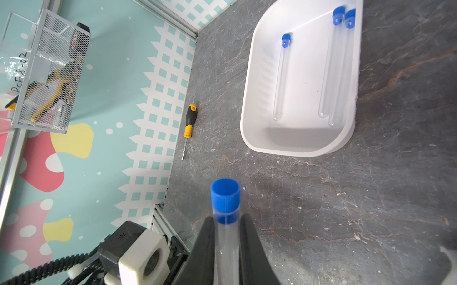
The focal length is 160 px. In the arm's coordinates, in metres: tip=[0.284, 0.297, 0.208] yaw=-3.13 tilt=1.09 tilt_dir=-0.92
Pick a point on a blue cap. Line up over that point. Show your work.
Blue cap: pixel (225, 195)
Where the gripper would land: (225, 229)
Error right in the image ≈ 0.012 m
Error up in the image ≈ 0.018 m
Image right, in the arm's axes = (cos(yaw), sin(yaw)) = (cos(-3.13), sin(-3.13)) = (-1.000, -0.012)
Image up, in the arm's axes = (-sin(yaw), cos(yaw)) = (0.012, -1.000)
Move = error right · image right + error up · image up = 0.012 · (-1.000, -0.012) + 0.018 · (0.012, -1.000) = (-0.012, -0.018) m
New position = tip + move = (0.284, 0.297) + (-0.012, -0.018) = (0.272, 0.279) m
Length of the move = √((-0.012)² + (-0.018)²) = 0.022 m
Lined up before moving (within 0.02 m)? 0.022 ≥ 0.02, so no
